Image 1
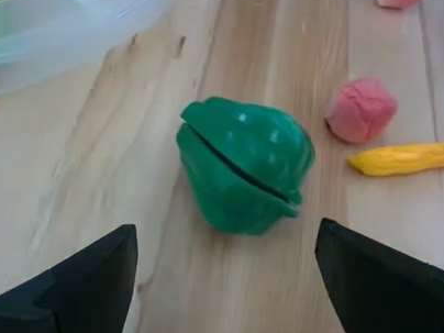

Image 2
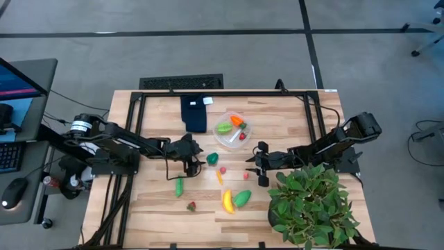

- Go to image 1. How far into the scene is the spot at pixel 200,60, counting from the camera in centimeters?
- Estimated at 19.2 centimeters.
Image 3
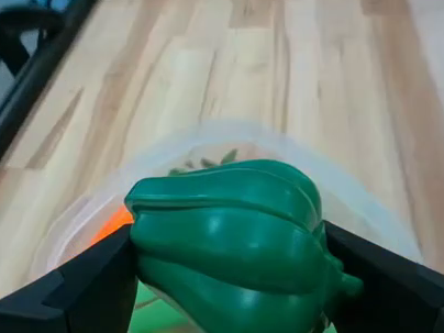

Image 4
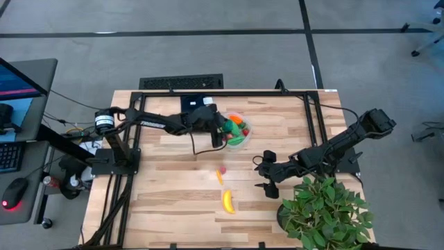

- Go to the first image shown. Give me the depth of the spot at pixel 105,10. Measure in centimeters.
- About 19.9 centimeters.
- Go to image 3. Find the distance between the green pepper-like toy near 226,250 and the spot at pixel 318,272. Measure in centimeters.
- Around 2.0 centimeters.
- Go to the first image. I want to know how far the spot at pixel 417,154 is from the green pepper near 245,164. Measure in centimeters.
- They're about 9.2 centimeters apart.
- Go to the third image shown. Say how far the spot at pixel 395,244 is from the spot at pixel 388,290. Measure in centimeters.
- The distance is about 16.3 centimeters.
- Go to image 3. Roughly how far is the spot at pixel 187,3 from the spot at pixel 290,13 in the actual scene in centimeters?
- It's about 12.3 centimeters.
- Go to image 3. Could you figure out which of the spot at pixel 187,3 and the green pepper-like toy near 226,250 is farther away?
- The spot at pixel 187,3 is the farther one.
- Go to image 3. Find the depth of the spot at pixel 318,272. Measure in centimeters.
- 7.9 centimeters, roughly.
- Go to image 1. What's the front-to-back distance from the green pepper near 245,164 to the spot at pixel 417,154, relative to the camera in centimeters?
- The gap is 4.6 centimeters.
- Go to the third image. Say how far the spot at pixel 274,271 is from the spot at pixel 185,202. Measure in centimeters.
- I get 2.8 centimeters.
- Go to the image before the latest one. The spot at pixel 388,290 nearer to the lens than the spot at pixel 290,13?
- yes
